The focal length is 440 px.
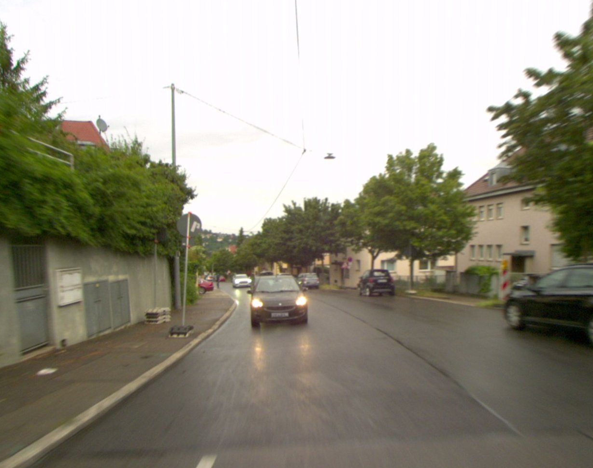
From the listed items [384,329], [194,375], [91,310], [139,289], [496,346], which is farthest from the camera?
[139,289]

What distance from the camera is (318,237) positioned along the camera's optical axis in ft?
149

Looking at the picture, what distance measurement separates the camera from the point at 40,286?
8537 millimetres

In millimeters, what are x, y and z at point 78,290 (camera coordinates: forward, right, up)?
(9622, -4641, -1241)

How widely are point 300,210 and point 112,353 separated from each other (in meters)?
43.8

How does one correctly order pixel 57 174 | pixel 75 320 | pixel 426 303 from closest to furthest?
pixel 57 174
pixel 75 320
pixel 426 303

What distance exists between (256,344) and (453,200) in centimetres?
1701

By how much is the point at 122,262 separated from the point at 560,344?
10822 millimetres

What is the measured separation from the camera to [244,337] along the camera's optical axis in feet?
36.9

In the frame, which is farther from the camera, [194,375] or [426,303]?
[426,303]

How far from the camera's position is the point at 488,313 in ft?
46.8

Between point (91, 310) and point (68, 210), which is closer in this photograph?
point (68, 210)

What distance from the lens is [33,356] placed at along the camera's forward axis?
8.27 m

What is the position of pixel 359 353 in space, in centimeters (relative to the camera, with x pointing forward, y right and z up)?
(830, 124, -234)

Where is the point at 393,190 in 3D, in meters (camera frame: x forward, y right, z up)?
(26.49, 5.87, 2.52)

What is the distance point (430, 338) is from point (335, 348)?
7.46 ft

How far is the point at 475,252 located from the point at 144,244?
27821 mm

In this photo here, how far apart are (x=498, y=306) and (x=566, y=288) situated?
22.7 ft

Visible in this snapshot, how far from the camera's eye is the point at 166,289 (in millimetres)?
16975

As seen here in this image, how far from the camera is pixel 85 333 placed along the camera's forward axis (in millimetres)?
9775

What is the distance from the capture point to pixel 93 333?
10.2 m

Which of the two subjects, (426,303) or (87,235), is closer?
(87,235)

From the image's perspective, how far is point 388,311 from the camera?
626 inches
